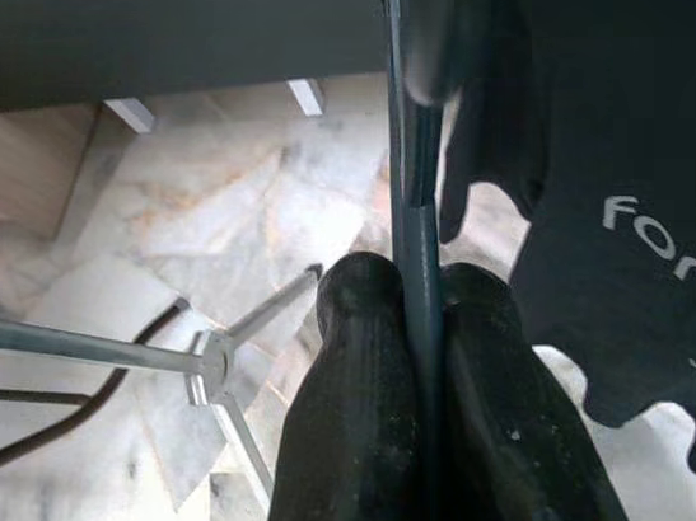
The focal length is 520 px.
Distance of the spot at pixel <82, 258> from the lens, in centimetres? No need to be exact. Approx. 112 cm.
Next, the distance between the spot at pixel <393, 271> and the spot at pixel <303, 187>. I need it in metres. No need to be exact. Approx. 0.97 m.
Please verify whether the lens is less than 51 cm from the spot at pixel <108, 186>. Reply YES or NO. NO.
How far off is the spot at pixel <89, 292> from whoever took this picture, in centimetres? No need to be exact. Approx. 108 cm.
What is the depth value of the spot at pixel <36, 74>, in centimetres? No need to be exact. Approx. 91 cm.
